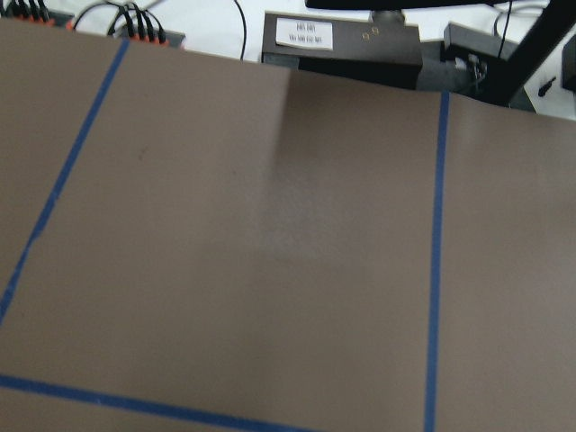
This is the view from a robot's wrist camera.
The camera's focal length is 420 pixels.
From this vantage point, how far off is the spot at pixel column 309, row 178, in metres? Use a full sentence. In camera coordinates, the spot at pixel column 309, row 178 has a depth of 0.456 metres.
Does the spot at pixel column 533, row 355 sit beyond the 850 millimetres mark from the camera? No
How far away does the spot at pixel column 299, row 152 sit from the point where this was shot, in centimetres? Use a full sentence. The z-distance from the camera to the spot at pixel column 299, row 152 is 46.8 centimetres.
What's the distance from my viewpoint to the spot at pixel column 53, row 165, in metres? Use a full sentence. Measured from the camera, the spot at pixel column 53, row 165 is 0.440 metres away.
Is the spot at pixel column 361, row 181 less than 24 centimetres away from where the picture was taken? No
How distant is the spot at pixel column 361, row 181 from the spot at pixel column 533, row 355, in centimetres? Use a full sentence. The distance of the spot at pixel column 533, row 355 from the spot at pixel column 361, row 181 is about 24.0 centimetres.
